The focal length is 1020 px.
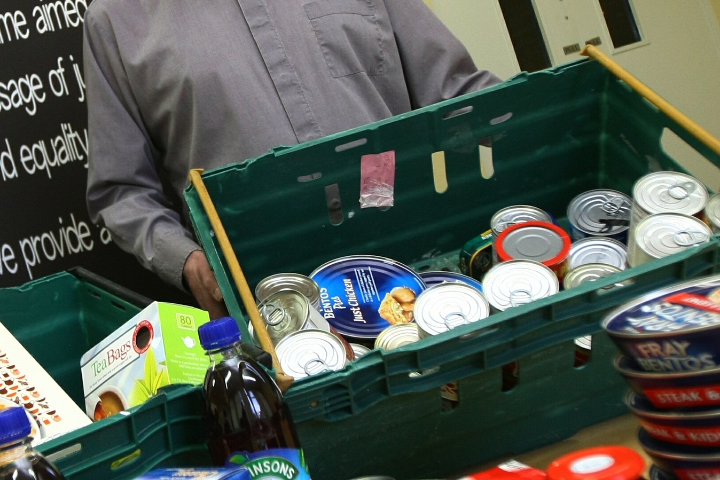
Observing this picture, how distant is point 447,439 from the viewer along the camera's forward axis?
119cm

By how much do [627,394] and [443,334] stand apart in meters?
0.18

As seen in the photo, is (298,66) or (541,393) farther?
(298,66)

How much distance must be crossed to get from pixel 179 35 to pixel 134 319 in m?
0.89

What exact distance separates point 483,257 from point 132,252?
0.66 metres

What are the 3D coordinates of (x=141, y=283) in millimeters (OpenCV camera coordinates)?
(-602, 121, 2765)

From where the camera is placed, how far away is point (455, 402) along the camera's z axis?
117 cm

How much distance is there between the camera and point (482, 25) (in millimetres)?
4986

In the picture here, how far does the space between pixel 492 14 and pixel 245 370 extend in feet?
14.1

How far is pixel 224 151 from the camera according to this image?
199 cm

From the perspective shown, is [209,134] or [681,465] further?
[209,134]

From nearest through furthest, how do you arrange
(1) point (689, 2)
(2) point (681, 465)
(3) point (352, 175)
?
(2) point (681, 465) < (3) point (352, 175) < (1) point (689, 2)

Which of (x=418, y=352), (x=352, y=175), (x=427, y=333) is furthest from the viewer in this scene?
(x=352, y=175)

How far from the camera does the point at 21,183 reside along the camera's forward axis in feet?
8.57

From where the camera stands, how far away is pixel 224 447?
97 centimetres

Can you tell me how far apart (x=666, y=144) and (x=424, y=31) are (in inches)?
87.6

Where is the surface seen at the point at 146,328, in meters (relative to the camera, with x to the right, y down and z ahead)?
(-0.27, 0.11, 1.26)

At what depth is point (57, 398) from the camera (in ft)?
3.78

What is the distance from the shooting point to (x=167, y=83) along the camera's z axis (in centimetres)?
198

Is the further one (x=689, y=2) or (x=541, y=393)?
(x=689, y=2)

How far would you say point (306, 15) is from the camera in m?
2.08

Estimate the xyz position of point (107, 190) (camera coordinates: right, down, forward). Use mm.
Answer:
(-508, -98, 1999)

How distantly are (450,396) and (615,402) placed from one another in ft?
0.87
